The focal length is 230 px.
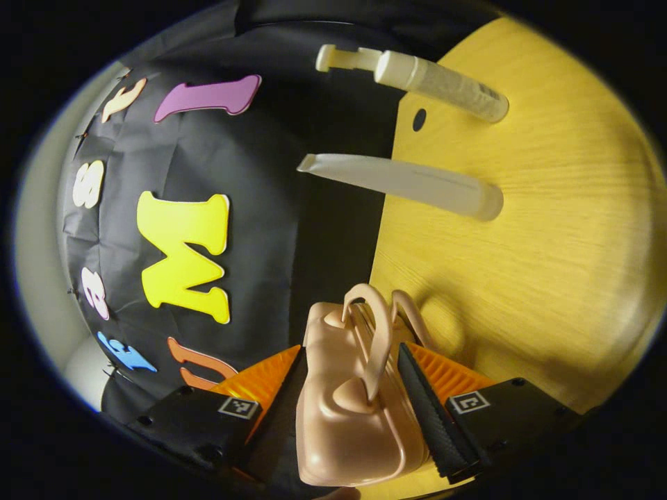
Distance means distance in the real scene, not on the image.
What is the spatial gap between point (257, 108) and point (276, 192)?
25.6 cm

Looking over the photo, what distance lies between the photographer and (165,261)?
456 mm

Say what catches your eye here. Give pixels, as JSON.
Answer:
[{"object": "white squeeze tube", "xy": [408, 182]}, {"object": "white pump bottle", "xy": [426, 75]}, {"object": "wooden table", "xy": [536, 263]}, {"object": "small peach-coloured suitcase", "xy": [346, 410]}]

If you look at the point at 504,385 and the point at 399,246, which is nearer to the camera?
the point at 504,385

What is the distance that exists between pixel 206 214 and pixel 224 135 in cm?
21.6

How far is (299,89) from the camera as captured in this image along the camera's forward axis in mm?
395

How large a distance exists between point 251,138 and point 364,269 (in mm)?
425

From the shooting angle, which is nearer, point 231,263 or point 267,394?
point 267,394

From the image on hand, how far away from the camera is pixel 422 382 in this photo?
8.3cm

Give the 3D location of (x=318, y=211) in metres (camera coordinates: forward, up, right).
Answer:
(0.454, 0.091, -0.032)

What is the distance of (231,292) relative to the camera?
1.553 feet

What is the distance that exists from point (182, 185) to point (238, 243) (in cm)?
23.4

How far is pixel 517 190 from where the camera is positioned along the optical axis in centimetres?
11.9

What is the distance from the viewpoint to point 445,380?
80 mm

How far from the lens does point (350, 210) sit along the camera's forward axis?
0.463 m

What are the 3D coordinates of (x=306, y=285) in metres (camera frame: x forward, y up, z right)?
(0.487, -0.089, -0.061)

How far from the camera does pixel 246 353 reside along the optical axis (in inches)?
20.30
